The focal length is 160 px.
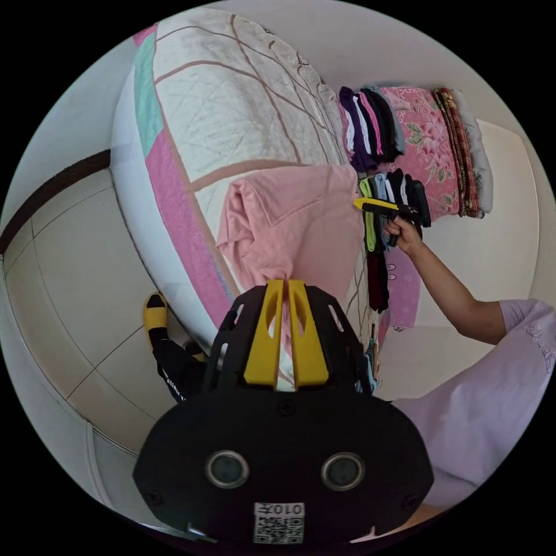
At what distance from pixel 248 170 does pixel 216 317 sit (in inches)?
11.87

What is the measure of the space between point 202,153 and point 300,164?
19.2 centimetres

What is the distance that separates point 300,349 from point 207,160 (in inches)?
9.31

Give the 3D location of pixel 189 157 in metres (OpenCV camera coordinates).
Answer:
(-0.119, -0.167, 0.156)

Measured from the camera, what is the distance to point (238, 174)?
18.4cm

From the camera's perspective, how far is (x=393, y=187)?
1.701 feet

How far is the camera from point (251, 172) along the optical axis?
19.0cm

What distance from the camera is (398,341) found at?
154.4 cm

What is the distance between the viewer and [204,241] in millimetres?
218

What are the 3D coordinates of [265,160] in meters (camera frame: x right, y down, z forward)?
(-0.021, -0.183, 0.200)

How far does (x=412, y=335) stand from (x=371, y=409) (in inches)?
85.78

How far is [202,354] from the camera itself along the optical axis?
89.0 centimetres

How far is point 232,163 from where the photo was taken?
0.176 meters

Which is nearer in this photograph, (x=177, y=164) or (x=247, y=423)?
(x=247, y=423)

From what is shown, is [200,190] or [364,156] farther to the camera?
[364,156]

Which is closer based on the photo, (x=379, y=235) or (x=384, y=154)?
(x=384, y=154)

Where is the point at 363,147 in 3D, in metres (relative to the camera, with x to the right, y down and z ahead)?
(0.360, -0.588, 0.497)

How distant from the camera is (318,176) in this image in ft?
0.885

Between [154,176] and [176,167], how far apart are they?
0.088 meters

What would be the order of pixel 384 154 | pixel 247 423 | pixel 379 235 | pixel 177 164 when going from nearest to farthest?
1. pixel 247 423
2. pixel 177 164
3. pixel 384 154
4. pixel 379 235

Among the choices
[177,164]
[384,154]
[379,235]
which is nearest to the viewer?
[177,164]

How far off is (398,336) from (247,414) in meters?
2.187

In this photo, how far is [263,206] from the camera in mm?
179
